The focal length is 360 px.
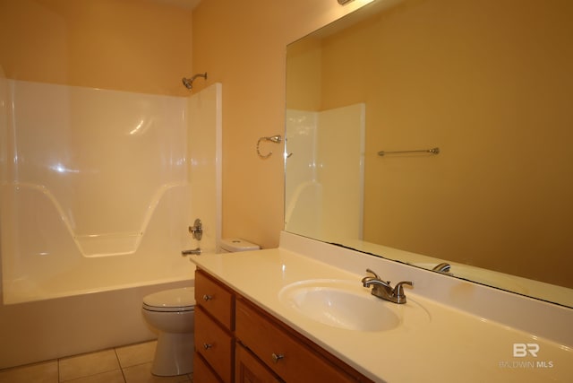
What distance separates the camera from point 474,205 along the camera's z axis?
3.77ft

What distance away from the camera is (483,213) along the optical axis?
1124 millimetres

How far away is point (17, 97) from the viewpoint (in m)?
2.70

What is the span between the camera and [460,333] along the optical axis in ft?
3.05

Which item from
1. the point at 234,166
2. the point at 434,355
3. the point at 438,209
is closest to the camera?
the point at 434,355

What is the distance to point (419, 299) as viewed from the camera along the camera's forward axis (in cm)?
117

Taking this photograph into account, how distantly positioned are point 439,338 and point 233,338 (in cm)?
77

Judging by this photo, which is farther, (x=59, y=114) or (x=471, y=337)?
(x=59, y=114)

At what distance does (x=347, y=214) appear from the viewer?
5.46 ft

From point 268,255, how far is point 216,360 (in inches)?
21.2

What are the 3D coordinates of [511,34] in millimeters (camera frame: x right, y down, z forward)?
(659, -459, 1041)

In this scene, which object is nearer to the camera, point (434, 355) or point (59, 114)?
point (434, 355)

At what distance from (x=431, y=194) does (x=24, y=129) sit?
2.97 meters

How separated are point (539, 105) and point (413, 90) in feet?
1.53

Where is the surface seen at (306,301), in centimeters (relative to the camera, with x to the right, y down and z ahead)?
(7, 40, 129)

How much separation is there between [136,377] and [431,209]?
192 cm

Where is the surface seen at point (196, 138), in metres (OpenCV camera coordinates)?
(-0.80, -0.47, 3.15)

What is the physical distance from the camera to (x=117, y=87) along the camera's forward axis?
10.1ft

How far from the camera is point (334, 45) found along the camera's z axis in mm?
1734

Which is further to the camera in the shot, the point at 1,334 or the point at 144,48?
the point at 144,48

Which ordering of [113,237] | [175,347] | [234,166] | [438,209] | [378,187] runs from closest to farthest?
[438,209] → [378,187] → [175,347] → [234,166] → [113,237]

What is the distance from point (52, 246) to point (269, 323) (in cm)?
244

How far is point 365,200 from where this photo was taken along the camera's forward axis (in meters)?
1.58
